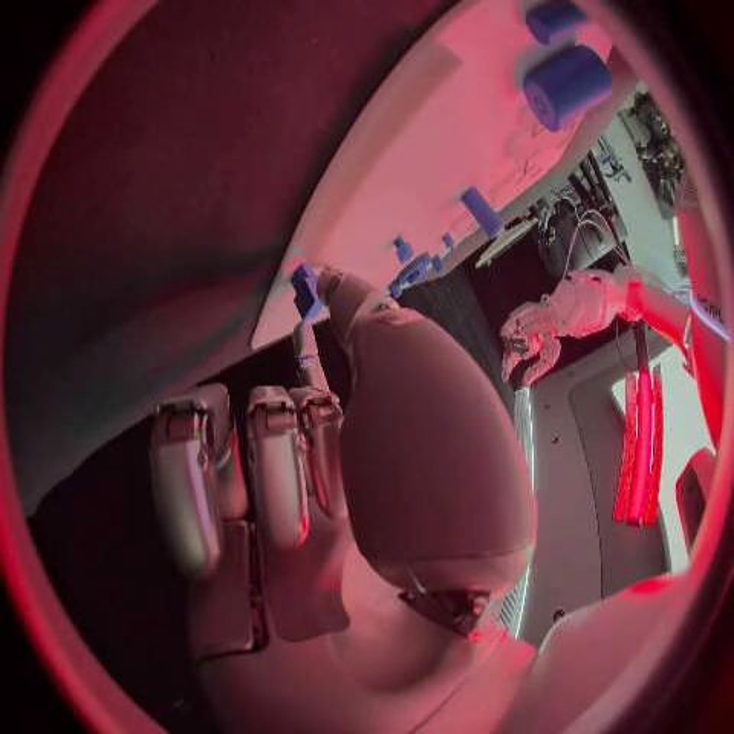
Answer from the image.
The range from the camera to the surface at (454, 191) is 12.8 cm.
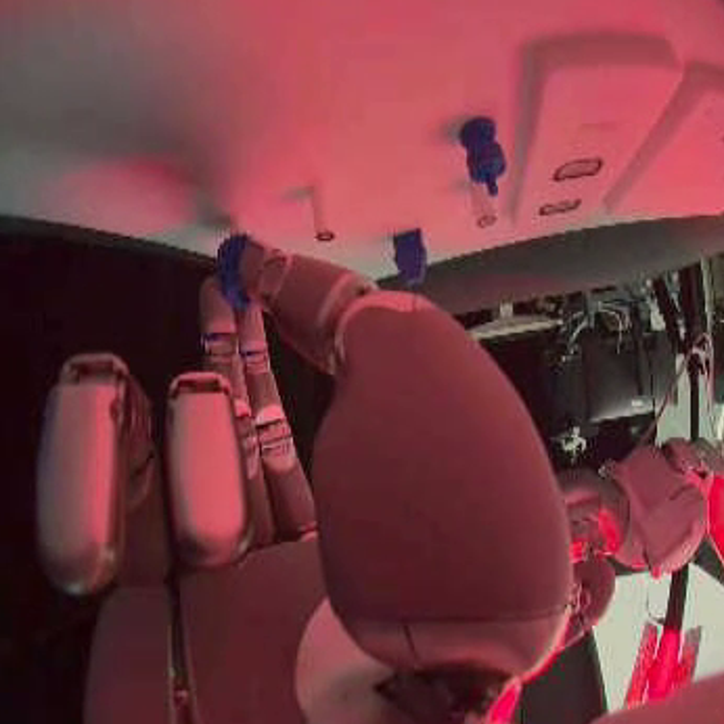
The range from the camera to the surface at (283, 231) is 13.8 cm.
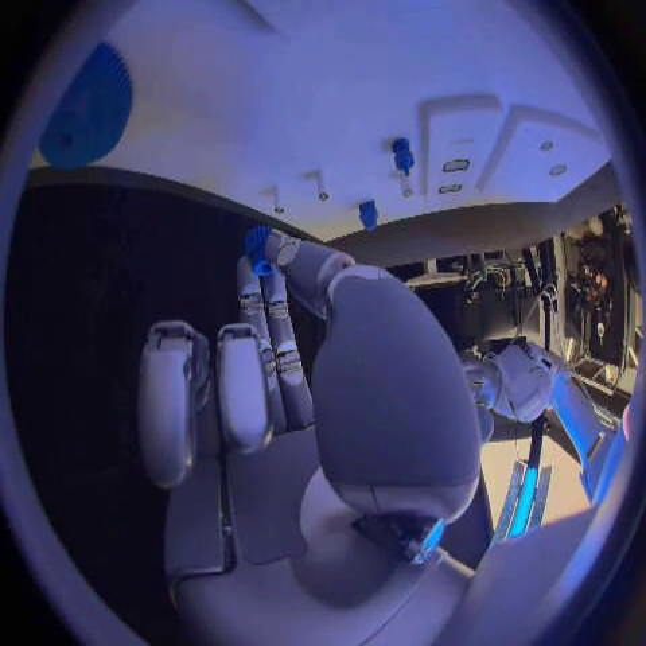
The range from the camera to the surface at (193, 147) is 7.5 cm.
